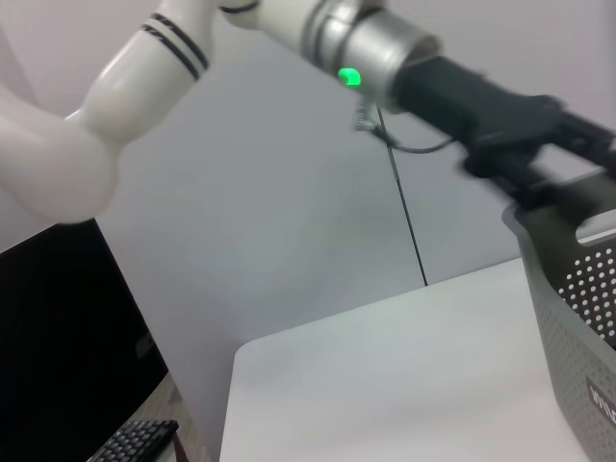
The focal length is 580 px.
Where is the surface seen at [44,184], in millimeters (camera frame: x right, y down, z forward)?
(-200, -38, 437)

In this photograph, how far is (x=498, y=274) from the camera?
78.0 cm

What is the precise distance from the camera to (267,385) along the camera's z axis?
718 mm

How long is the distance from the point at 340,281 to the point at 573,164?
35.3 cm

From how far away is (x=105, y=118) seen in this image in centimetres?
45.3

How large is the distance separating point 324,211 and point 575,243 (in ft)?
1.171

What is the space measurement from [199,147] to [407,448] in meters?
0.451

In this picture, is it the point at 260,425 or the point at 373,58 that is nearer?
the point at 373,58

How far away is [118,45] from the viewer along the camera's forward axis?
0.716 metres

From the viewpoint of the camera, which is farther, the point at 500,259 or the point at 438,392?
the point at 500,259

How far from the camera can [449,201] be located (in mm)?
800

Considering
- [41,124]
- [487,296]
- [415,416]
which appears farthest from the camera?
[487,296]

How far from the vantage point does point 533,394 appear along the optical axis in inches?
21.85

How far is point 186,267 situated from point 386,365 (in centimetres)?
32.6

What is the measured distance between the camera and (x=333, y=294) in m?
0.849

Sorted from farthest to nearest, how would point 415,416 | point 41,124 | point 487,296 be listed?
point 487,296
point 415,416
point 41,124

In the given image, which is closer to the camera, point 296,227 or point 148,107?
point 148,107

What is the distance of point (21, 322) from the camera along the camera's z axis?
0.789 m

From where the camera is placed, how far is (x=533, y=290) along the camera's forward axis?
44.8 cm

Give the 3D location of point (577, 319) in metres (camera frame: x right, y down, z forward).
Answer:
(0.171, 0.054, 0.381)

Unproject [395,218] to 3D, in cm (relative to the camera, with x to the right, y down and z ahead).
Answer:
(11.3, -2.2, 80.8)

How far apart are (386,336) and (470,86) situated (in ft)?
1.230

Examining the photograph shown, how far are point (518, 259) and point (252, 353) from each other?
38.6 cm
